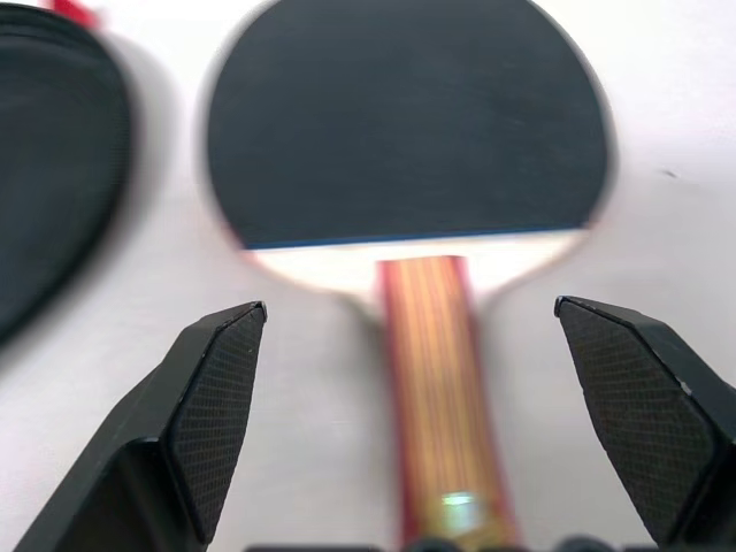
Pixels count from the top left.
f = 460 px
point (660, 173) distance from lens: 7.5 inches.
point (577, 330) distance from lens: 3.8 inches.
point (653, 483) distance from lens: 2.8 inches.
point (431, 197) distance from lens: 6.6 inches.
